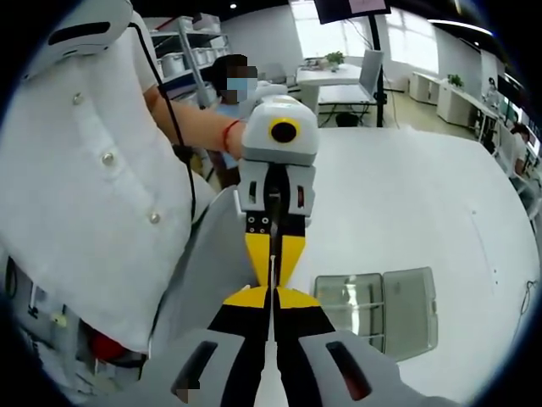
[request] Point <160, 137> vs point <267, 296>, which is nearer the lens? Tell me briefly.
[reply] Point <267, 296>, it seems.
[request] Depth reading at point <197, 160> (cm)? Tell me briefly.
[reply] About 177.7 cm.
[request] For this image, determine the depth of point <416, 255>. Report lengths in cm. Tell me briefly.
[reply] Somewhere near 27.5 cm.
